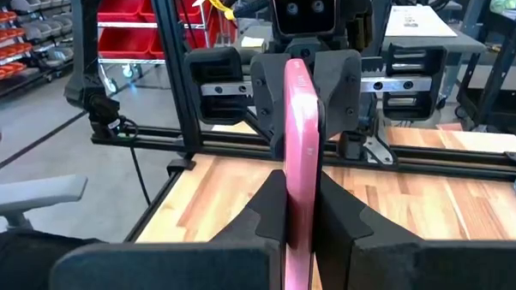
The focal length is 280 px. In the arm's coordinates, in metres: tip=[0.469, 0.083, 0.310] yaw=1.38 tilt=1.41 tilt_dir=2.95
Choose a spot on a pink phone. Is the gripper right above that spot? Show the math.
Pink phone: at (300, 93)
Where the gripper would land: (298, 183)
Gap right in the picture ≈ -0.001 m
Gap up in the picture ≈ -0.015 m (measured in the arm's xy plane; from this camera angle, the point appears above the landing spot)
Picture right, in the arm's axes = (cos(yaw), sin(yaw)) = (cos(1.38), sin(1.38)) = (0.190, 0.982)
Picture up, in the arm's axes = (-sin(yaw), cos(yaw)) = (-0.982, 0.190)
Move = gap right × picture right + gap up × picture up = -0.001 × (0.190, 0.982) + (-0.015) × (-0.982, 0.190) = (0.015, -0.004) m
Target = tip + move = (0.469, 0.083) + (0.015, -0.004) = (0.484, 0.079) m
Length of the move = √(0.015² + (-0.004)²) = 0.016 m
Lined up (within 0.02 m)? 0.016 < 0.02, so yes
